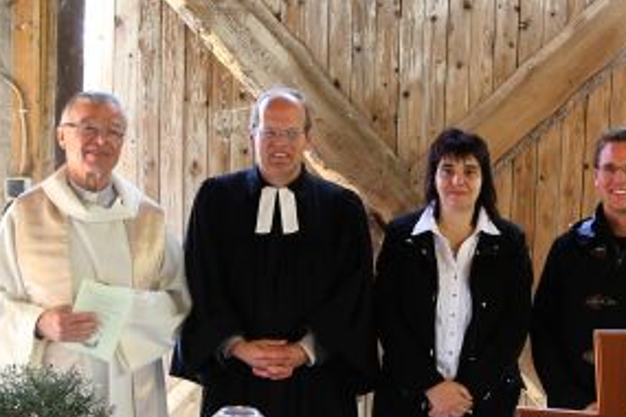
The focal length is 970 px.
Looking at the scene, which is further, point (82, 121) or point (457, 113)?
point (457, 113)

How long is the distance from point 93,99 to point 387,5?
1.52 meters

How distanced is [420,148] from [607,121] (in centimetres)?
78

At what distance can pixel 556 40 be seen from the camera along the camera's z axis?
388 centimetres

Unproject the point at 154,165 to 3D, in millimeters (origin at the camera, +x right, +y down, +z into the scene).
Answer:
(-623, -164, 4100)

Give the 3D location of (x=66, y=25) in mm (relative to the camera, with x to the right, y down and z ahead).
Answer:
(-844, -632, 3667)

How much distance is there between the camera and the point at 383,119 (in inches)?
156

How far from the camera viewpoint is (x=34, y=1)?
348 centimetres

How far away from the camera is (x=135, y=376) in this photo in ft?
9.51

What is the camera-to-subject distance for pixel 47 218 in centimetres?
290

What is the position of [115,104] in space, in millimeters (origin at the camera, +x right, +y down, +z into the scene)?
(-536, -283, 2858)

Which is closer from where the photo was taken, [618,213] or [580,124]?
[618,213]

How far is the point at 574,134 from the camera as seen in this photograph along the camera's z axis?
3.92m

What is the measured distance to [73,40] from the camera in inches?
146

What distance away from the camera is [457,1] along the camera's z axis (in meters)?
3.95

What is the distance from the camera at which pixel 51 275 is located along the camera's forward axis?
287 cm

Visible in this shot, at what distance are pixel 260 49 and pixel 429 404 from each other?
1.79m

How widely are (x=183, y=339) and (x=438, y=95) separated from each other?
164 centimetres

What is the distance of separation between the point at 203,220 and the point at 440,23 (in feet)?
5.16

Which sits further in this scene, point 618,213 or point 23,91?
point 23,91

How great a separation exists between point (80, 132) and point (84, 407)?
1148 mm
